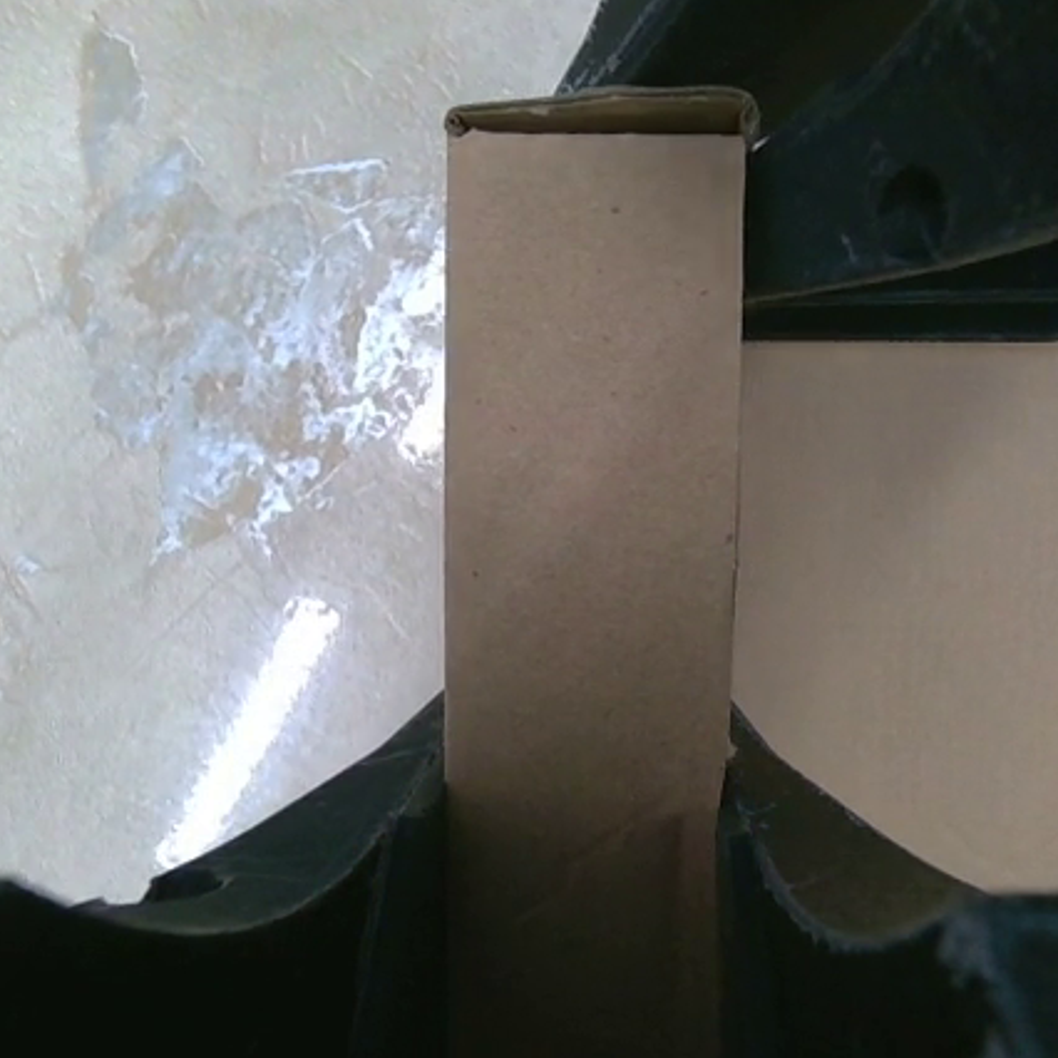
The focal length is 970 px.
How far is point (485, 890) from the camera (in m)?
0.099
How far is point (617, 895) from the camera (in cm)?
9.9
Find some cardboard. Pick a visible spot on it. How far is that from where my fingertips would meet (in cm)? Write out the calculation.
Where the fingertips would meet: pixel (593, 689), depth ≈ 14.8 cm
Cardboard: pixel (594, 204), depth ≈ 9.6 cm
Forward = object depth - fingertip depth = 9.6 - 14.8 = -5.2 cm
Right of the fingertips ≈ 0.3 cm
Down from the fingertips ≈ -5.7 cm
Total distance = sqrt(forward^2 + right^2 + down^2) = sqrt((-5.2)^2 + 0.3^2 + (-5.7)^2) = 7.7 cm
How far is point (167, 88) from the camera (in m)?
0.215
